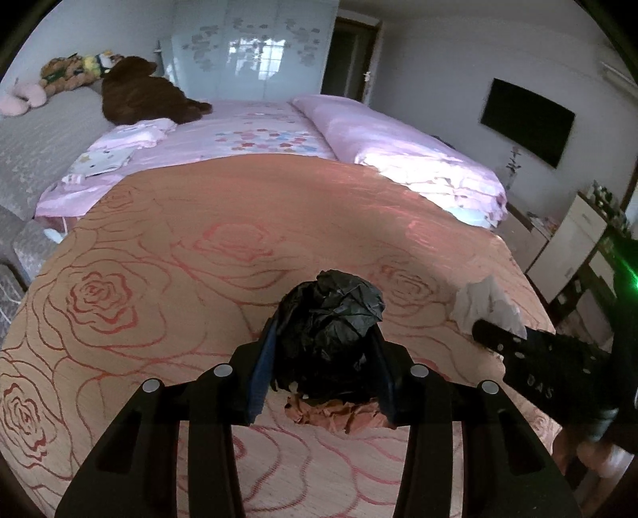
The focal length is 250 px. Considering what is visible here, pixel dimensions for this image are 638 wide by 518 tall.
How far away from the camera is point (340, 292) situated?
0.10 meters

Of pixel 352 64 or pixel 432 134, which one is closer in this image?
pixel 432 134

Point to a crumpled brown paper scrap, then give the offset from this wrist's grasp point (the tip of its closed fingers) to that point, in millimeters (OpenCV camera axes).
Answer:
(339,414), offset (9, 28, -40)

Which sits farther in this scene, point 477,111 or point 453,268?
point 477,111

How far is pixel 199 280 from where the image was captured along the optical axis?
0.17m

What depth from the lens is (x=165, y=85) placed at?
0.94 metres

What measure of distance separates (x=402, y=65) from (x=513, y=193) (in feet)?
8.33

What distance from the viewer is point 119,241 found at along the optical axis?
0.17m

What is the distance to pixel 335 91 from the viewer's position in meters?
3.11

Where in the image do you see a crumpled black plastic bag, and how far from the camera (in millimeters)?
(330, 319), 99 millimeters

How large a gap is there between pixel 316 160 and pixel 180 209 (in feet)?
0.90

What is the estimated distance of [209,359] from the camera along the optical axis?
129 mm

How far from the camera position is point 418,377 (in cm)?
6.9

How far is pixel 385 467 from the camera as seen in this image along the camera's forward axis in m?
0.10

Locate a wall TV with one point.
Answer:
[526, 119]

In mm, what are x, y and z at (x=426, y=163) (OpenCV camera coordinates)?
(353, -332, 702)

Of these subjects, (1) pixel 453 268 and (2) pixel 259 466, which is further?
(1) pixel 453 268

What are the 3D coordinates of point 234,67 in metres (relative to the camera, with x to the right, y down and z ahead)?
(-1.145, -2.680, 2.376)

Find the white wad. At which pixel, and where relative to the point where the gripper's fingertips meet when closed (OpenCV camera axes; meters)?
[486, 307], offset (0.137, -0.001, 0.034)

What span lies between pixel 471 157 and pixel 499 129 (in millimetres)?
468

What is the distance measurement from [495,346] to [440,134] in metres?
2.94

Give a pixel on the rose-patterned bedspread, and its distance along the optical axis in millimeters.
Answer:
(159, 259), 173 millimeters
